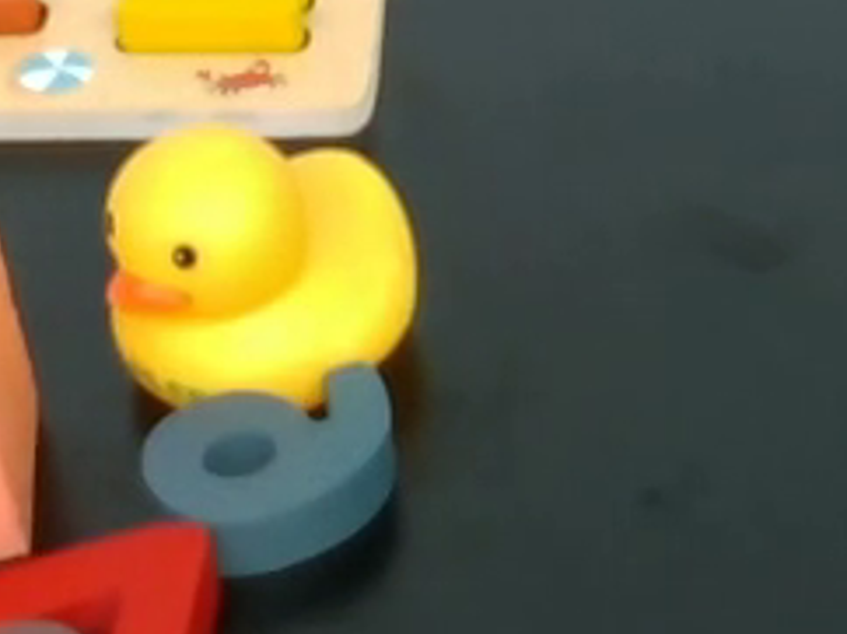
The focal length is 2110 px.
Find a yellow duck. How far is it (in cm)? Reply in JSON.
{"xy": [257, 267], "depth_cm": 31.3}
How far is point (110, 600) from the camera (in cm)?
28.6
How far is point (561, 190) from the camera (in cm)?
38.0
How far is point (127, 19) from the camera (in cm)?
40.5
